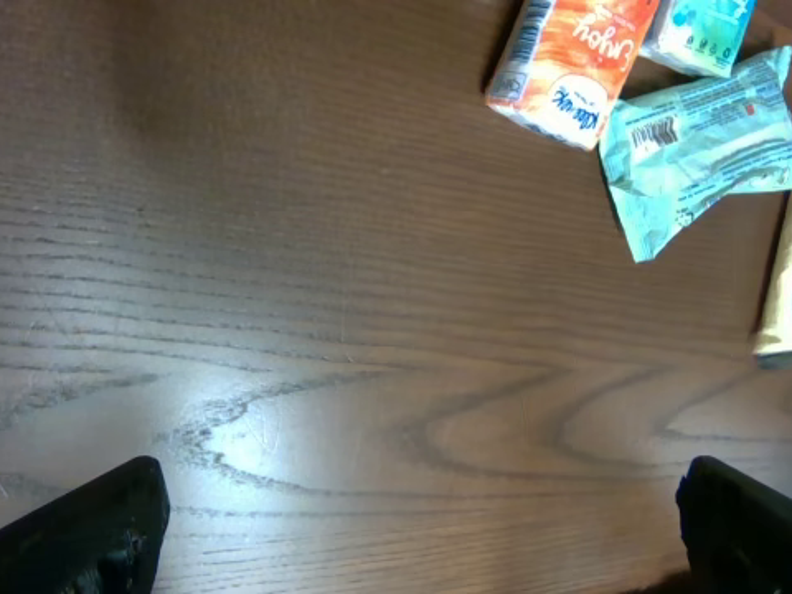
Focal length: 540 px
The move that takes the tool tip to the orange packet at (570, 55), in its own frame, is 6.3 centimeters to the right, 6.6 centimeters up and 17.0 centimeters forward.
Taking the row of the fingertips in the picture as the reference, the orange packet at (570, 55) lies above it.
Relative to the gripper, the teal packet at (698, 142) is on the right.
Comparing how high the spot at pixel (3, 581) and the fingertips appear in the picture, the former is lower.
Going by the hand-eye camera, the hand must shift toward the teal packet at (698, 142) up.
